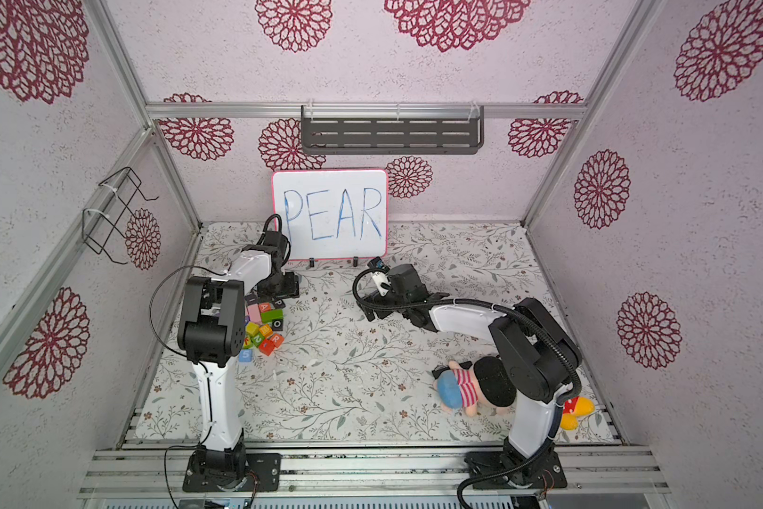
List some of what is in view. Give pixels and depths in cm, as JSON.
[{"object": "pink framed whiteboard", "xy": [326, 215], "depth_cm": 107.0}, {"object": "yellow plush toy red dress", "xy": [575, 407], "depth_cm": 79.4}, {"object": "striped plush doll", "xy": [481, 386], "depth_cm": 80.6}, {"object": "long green block", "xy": [267, 316], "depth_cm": 99.5}]
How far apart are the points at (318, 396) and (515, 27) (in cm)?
99.1
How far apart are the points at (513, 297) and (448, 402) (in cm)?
41.1
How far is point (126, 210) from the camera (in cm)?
82.7
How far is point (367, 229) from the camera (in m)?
1.09
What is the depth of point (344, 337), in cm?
96.3
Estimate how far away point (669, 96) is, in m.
0.73
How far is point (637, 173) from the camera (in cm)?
81.8
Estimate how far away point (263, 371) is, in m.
0.90
